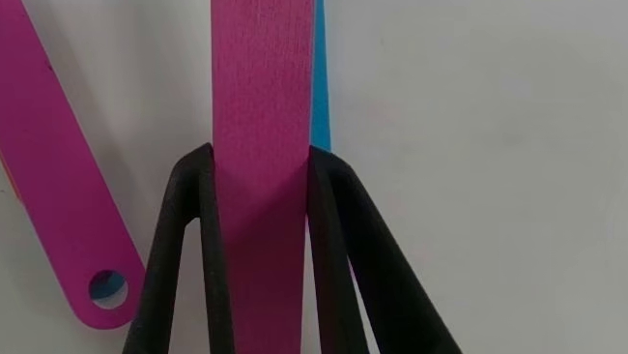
I want to know how far point (268, 38) is from the camera. Round it. Don't use digits.
Eleven centimetres.

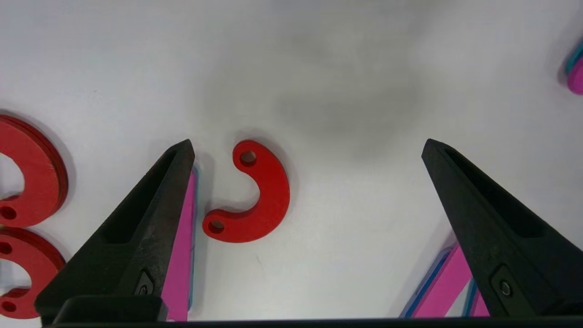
I want to know how far point (133, 17) is from the camera. Round it. Don't use digits.
Fifteen centimetres.

